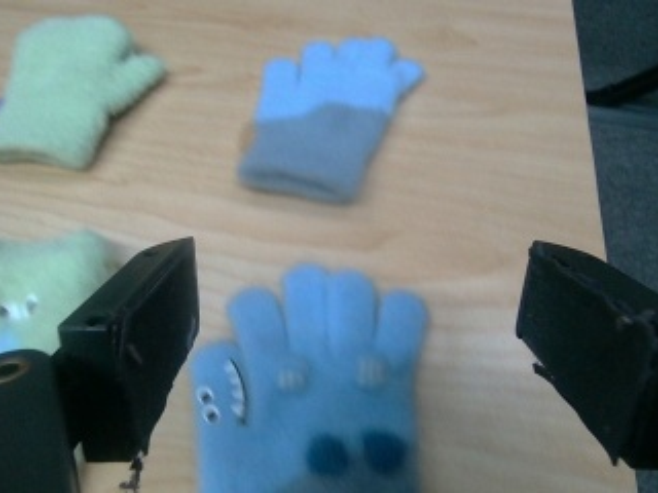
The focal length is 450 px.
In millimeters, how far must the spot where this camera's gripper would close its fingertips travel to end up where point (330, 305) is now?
65

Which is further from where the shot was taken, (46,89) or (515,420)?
(46,89)

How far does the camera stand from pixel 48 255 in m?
0.165

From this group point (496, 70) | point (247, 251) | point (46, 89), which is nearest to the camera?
point (247, 251)

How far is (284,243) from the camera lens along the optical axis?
0.201m

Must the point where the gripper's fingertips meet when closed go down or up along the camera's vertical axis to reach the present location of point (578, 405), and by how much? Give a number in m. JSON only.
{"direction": "down", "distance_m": 0.021}

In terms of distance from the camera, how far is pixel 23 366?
0.060 metres

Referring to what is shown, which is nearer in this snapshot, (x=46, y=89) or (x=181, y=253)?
(x=181, y=253)

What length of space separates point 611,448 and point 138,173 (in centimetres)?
22.0

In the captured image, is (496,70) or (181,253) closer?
(181,253)

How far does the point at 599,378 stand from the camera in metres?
0.073

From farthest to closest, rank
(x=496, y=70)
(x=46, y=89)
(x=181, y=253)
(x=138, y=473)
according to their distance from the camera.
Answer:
(x=496, y=70) > (x=46, y=89) > (x=138, y=473) > (x=181, y=253)

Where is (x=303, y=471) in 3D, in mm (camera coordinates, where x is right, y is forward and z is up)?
(-8, 140, -71)

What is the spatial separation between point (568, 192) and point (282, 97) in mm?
154

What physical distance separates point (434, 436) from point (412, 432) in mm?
14

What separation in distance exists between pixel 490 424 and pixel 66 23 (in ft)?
1.004

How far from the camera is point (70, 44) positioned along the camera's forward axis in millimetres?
250

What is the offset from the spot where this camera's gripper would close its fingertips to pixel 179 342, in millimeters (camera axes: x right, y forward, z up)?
(-34, -27, -12)

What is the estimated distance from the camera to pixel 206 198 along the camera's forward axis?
0.216 metres

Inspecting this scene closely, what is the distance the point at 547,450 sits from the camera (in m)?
0.154

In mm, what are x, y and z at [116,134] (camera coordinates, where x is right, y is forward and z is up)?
(-117, 241, 62)

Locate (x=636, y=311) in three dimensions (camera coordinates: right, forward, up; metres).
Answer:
(0.045, 0.067, -0.010)

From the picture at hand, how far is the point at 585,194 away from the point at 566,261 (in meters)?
0.158

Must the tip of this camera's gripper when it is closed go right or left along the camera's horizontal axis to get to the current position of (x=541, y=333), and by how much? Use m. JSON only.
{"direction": "right", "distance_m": 0.036}

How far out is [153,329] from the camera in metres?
0.075

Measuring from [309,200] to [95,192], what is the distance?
0.107 m

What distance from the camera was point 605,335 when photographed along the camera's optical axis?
7.1 cm
